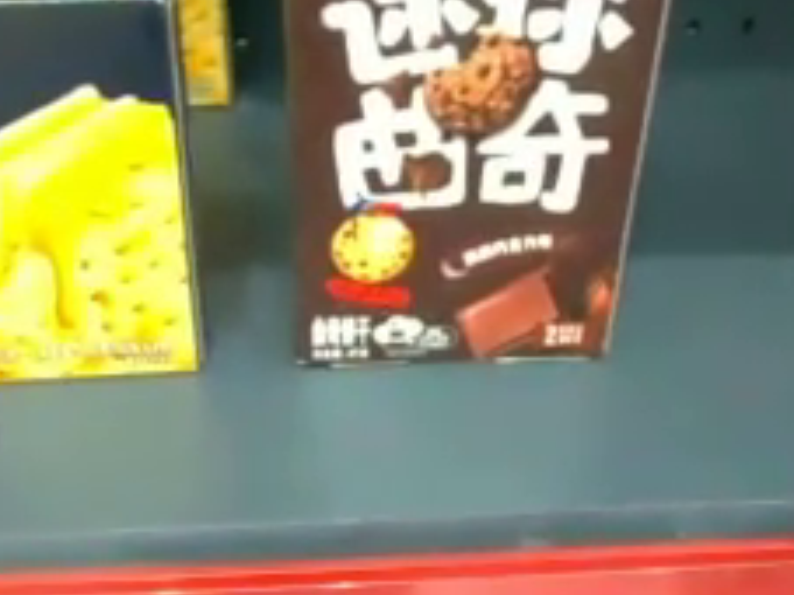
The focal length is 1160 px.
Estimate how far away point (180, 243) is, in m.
0.297
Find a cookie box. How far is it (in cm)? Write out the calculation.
Location: (487, 99)
Endpoints: (292, 101), (648, 101)
Size in the image = 648 - 292 = 356 px
True size ≈ 8.8 cm
Distance from the camera = focal length · true size / size in the image = 1160 · 8.8 / 356 = 28.7 cm
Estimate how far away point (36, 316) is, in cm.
30.5
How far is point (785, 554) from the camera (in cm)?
28.3
